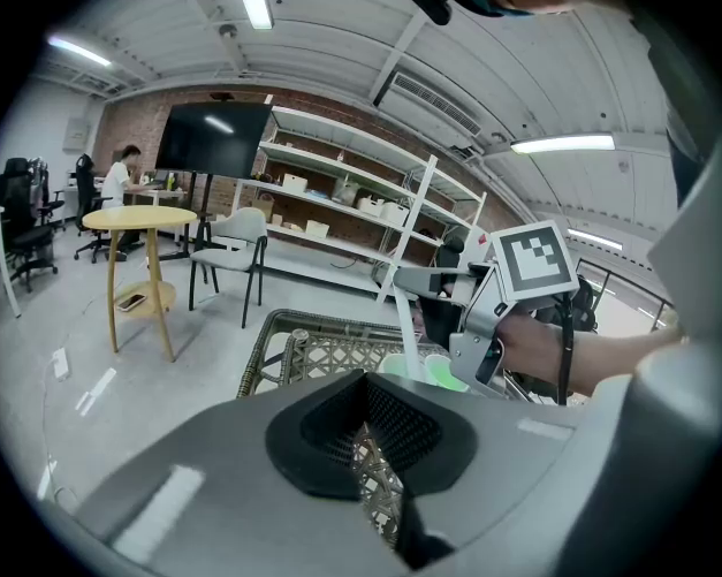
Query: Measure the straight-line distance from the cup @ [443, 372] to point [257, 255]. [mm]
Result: 1174 mm
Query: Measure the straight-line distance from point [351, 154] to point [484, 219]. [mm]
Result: 2705 mm
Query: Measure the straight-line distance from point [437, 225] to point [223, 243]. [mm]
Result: 3228 mm
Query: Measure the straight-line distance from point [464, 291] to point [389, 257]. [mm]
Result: 2099 mm
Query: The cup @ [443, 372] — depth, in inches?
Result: About 8.9 in.
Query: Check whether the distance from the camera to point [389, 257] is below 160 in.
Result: yes
